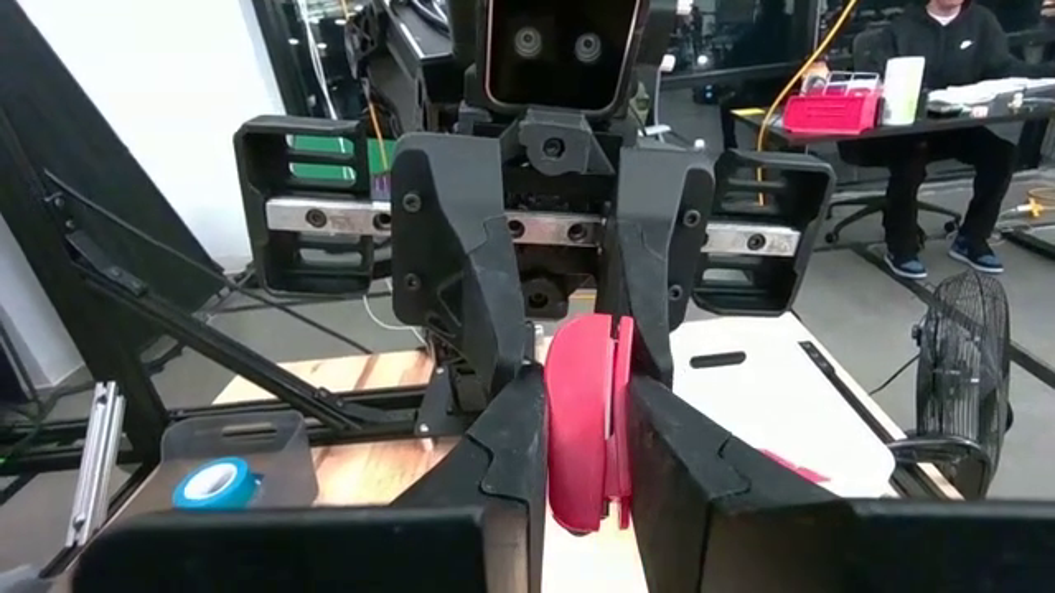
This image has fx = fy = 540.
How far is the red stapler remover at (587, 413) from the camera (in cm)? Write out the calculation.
Real span: about 4.0 cm
Edge pixels: (585, 533), (589, 315)
Span in the image = sqrt((589 - 585)^2 + (533 - 315)^2) = 218 px
Depth = focal length * real span / span in the image = 540 * 4.0 / 218 = 9.9 cm
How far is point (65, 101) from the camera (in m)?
2.458
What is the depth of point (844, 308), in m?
2.255
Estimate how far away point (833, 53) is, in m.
2.191
